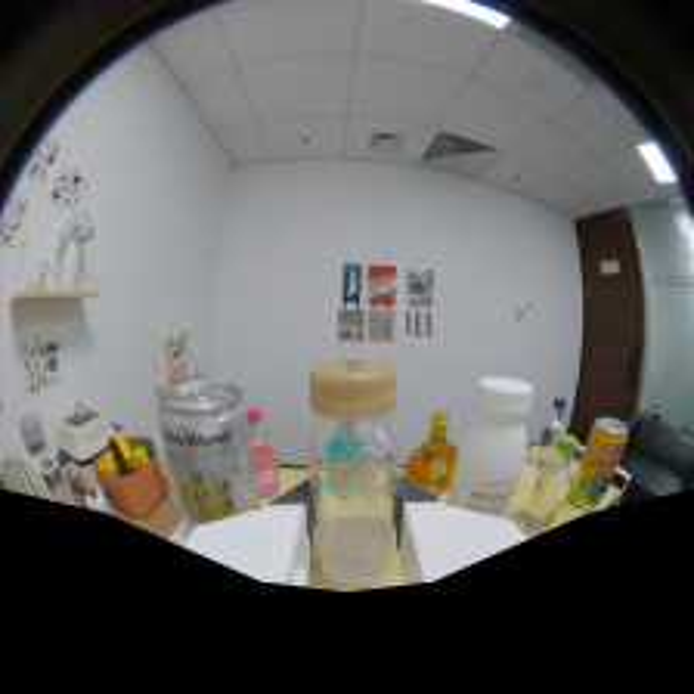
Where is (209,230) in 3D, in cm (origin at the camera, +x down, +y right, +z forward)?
(-83.3, -97.2, 159.8)

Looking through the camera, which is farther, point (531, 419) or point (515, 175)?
point (531, 419)

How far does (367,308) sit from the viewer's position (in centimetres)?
195.7

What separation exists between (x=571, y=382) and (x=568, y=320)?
69.0 centimetres

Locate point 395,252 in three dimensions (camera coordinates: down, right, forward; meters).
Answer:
(-0.724, 0.359, 1.924)

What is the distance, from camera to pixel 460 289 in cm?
198.2

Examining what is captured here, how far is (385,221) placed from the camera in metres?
1.90

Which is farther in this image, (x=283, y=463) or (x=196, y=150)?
(x=283, y=463)

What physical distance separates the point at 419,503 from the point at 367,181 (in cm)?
224.9

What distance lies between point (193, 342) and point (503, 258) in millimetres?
2498

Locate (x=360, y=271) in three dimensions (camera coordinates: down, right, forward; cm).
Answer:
(-57.0, 10.1, 192.6)

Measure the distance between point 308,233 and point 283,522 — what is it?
203.2 centimetres

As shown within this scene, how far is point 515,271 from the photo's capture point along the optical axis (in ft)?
6.55

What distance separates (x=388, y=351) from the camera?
200.1 centimetres

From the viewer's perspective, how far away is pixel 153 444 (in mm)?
583

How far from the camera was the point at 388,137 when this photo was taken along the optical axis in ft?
4.83

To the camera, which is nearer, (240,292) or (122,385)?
(122,385)

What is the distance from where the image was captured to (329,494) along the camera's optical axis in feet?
0.31

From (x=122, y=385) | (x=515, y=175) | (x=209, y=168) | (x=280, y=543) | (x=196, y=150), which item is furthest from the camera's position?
(x=515, y=175)

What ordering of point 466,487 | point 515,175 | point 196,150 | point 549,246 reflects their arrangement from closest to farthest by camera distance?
point 466,487 < point 196,150 < point 515,175 < point 549,246

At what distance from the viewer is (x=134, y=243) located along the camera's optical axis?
83.2cm

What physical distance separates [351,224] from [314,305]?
67.5 cm

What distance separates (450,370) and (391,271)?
2.963 feet
